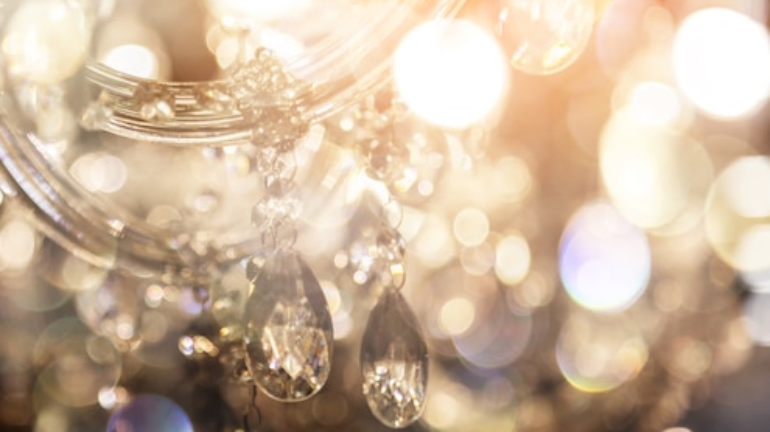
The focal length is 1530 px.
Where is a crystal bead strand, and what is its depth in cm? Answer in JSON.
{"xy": [283, 271], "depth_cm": 48.2}
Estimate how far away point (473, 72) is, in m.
0.572
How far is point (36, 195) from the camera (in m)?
0.551
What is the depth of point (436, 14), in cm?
50.0
